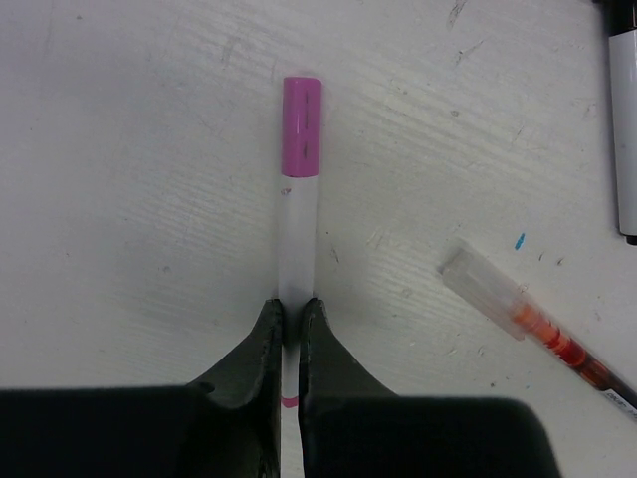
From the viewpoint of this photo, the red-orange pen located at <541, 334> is 147 mm away.
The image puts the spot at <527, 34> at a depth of 121 mm.
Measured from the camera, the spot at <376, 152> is 132 mm away.
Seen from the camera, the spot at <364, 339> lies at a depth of 155 mm.
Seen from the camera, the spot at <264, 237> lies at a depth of 141 mm.
